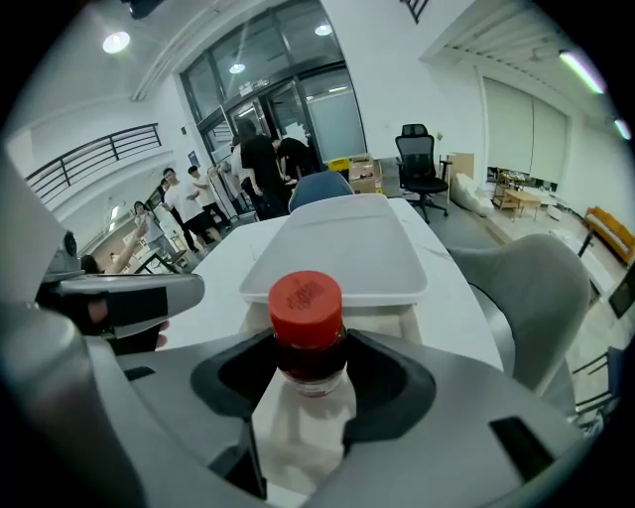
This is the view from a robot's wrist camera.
Relative to the camera, is point <187, 160> farther off than point <258, 228>? Format: JSON
Answer: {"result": true}
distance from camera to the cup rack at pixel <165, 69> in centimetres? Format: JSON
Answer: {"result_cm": null}
Which is farther from the spot the photo was taken from, point <221, 195> or the bottle at pixel <308, 326>? Format: JSON
Answer: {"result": "point <221, 195>"}
Depth to point <225, 326>, please. Use centimetres. Format: JSON
Answer: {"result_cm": 23.2}
